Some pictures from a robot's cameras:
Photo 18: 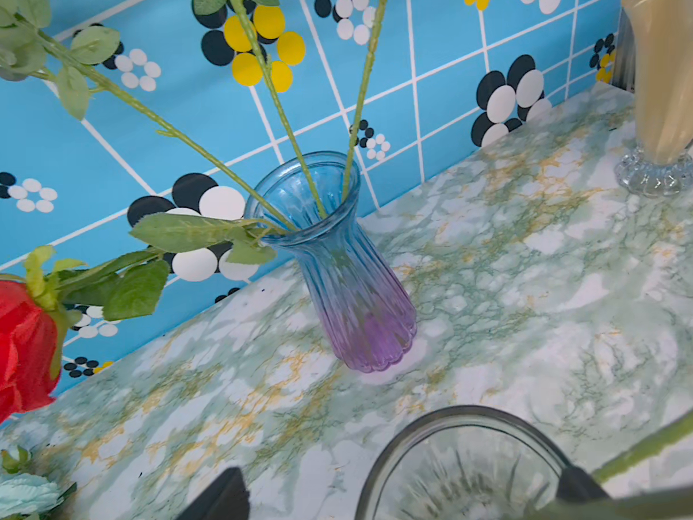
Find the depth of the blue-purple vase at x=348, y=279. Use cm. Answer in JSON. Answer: {"value_cm": 35.9}
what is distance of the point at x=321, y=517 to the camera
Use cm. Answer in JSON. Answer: {"value_cm": 36.9}
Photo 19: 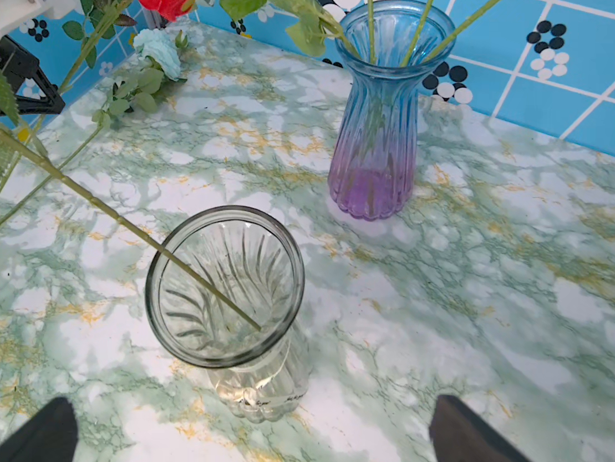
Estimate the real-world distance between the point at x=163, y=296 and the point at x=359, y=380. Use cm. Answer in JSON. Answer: {"value_cm": 24.9}
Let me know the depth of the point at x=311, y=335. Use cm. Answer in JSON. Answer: {"value_cm": 42.6}
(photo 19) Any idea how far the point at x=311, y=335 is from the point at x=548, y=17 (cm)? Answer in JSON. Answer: {"value_cm": 44.1}
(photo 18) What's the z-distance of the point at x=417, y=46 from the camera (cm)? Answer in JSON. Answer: {"value_cm": 52.1}
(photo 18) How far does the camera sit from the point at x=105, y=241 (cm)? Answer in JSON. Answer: {"value_cm": 52.7}
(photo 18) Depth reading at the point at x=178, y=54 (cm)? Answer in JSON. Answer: {"value_cm": 44.0}
